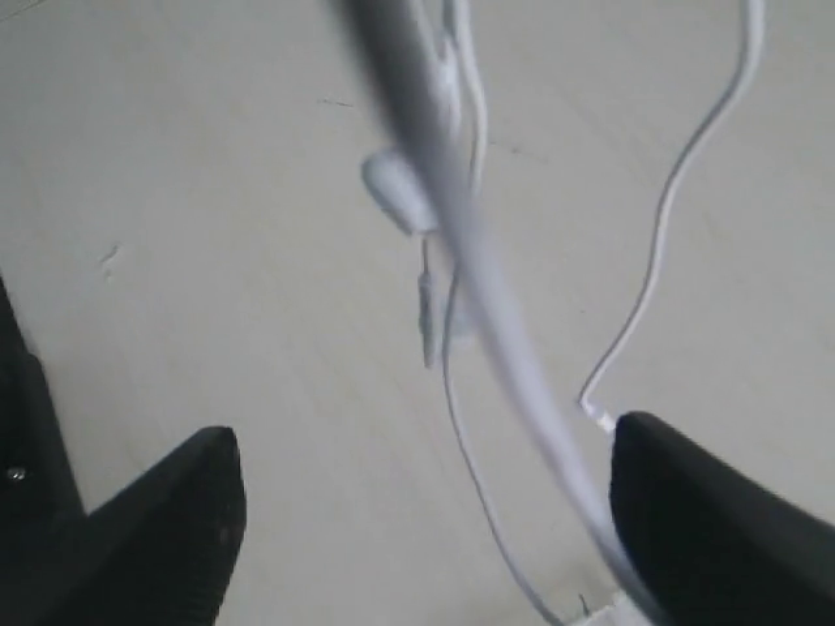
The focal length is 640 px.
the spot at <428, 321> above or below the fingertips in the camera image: above
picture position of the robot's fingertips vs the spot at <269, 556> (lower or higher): higher
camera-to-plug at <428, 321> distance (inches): 16.1
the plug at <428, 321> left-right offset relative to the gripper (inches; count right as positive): 0.4
